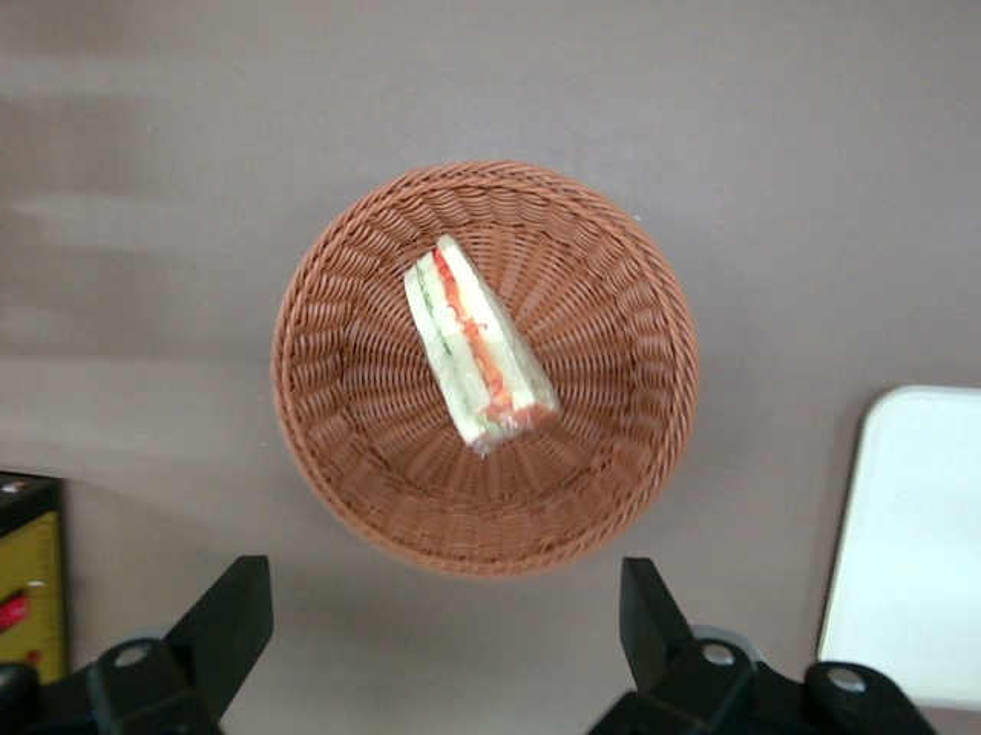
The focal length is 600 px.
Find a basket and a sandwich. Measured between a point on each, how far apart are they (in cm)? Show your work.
Basket: pixel (590, 291), depth ≈ 43.2 cm
Sandwich: pixel (498, 394), depth ≈ 33.6 cm
Offset across the image ≈ 9.8 cm
Depth offset = 43.2 - 33.6 = 9.6 cm
Total distance = √(offset across the image² + depth offset²) = √(9.8² + 9.6²) = 13.7 cm
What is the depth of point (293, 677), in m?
0.527
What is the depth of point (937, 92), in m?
0.406
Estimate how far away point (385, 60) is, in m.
0.419
